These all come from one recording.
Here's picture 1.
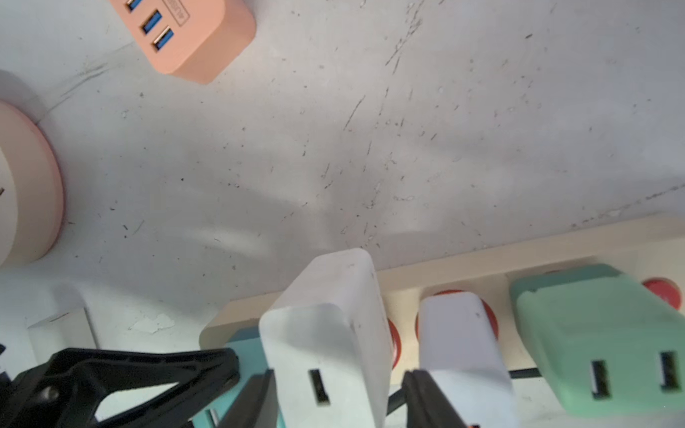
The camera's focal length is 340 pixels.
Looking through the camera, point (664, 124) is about 15.5 centimeters away.
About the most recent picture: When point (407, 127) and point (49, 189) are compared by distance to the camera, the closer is point (407, 127).
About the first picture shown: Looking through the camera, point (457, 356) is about 11.8 centimeters away.
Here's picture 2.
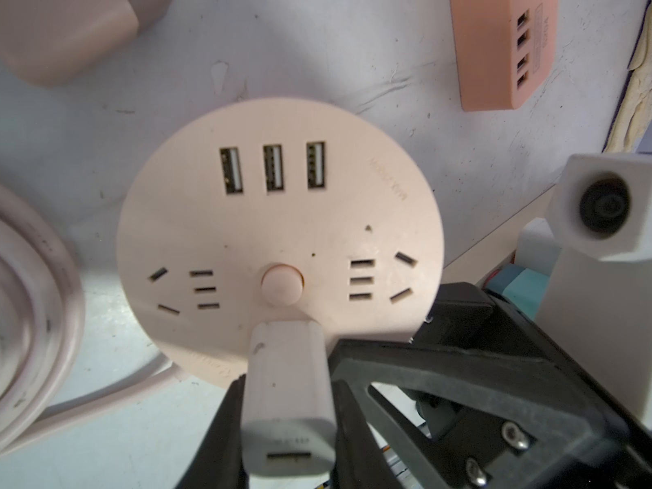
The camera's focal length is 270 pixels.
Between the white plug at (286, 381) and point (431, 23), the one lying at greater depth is point (431, 23).
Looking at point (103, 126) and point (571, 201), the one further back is point (571, 201).
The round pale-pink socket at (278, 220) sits 8.2 centimeters from the camera.
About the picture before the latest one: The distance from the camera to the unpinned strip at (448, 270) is 16.9 centimeters.
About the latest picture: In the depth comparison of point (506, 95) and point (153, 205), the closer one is point (153, 205).
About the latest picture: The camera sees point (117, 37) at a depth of 6.4 centimeters.
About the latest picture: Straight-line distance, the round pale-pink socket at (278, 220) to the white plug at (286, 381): 4.3 centimeters.
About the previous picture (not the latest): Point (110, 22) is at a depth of 19.3 centimeters.
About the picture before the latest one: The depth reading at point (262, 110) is 18.7 centimeters.
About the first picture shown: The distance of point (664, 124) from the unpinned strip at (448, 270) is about 11.5 centimeters.
